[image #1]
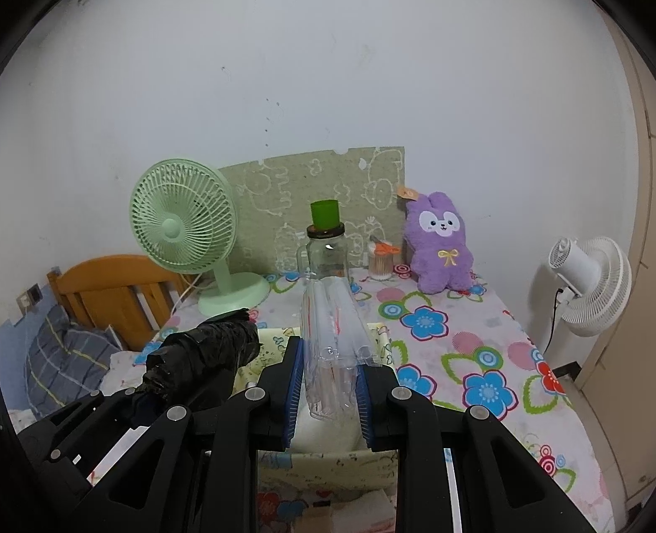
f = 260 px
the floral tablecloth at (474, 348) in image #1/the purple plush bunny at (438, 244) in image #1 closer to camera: The floral tablecloth.
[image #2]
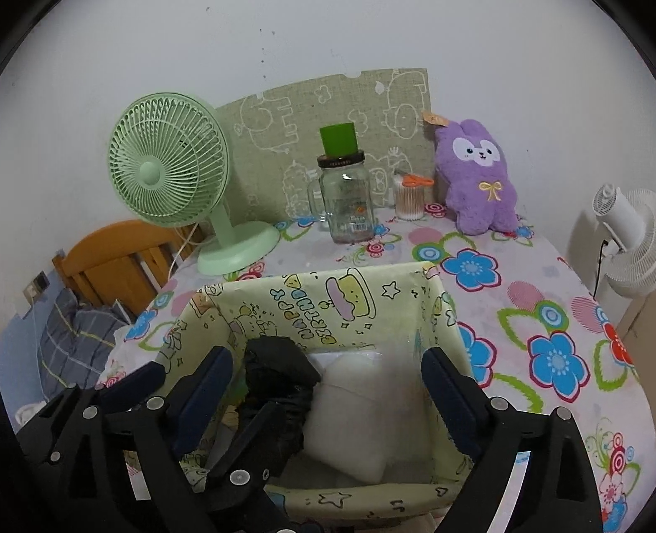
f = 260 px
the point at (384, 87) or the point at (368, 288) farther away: The point at (384, 87).
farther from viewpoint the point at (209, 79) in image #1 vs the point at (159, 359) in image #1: The point at (209, 79) in image #1.
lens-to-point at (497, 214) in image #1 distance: 548mm.
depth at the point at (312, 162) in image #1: 533mm.
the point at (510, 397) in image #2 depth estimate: 155mm.
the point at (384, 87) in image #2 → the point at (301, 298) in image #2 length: 419mm.
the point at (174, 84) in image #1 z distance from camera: 436mm.
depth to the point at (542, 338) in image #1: 706mm.
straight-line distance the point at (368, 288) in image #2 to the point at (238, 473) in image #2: 145mm.
